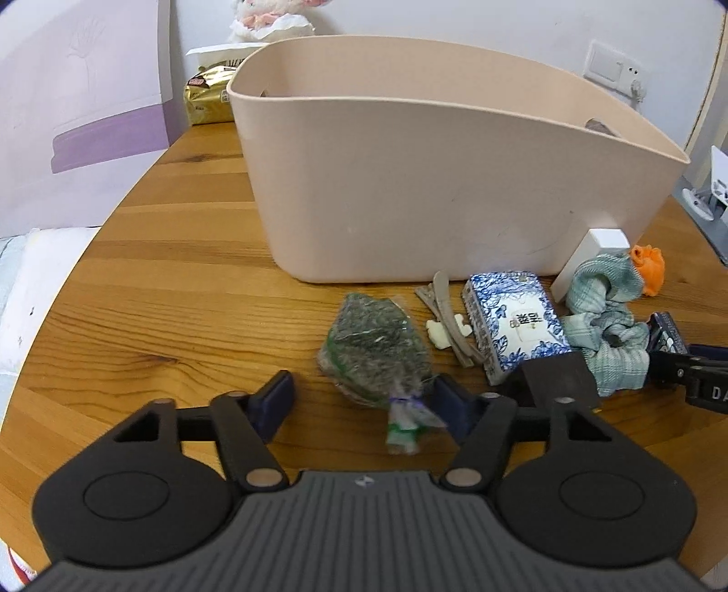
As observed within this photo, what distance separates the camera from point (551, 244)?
7.09 inches

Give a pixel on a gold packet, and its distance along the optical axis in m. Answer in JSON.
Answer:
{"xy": [205, 96], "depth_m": 0.352}

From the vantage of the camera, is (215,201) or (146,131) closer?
(215,201)

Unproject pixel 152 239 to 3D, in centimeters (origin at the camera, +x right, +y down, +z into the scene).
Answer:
(-17.5, -4.7, 23.8)

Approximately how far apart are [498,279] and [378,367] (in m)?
0.097

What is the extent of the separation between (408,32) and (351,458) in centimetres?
63.6

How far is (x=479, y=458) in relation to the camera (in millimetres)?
67

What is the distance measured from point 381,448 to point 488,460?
0.095 m

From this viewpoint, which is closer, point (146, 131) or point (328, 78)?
point (328, 78)

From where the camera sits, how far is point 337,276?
0.198 m

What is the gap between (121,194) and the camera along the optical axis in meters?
0.581

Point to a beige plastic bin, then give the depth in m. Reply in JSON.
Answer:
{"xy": [410, 182], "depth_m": 0.142}

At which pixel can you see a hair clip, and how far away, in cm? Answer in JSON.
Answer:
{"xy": [451, 314], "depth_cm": 18.6}

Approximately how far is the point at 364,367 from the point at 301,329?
64 millimetres

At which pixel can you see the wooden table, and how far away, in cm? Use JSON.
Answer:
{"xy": [182, 296], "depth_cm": 20.3}

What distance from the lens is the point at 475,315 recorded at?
0.188 metres

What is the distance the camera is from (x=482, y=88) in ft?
0.919

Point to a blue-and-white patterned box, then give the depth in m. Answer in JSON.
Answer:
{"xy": [514, 324], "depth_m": 0.170}

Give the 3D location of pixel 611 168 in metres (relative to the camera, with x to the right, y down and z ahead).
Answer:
(0.127, -0.066, 0.133)

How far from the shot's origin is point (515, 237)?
174 millimetres

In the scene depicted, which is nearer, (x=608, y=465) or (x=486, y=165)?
(x=608, y=465)

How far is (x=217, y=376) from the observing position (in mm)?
170
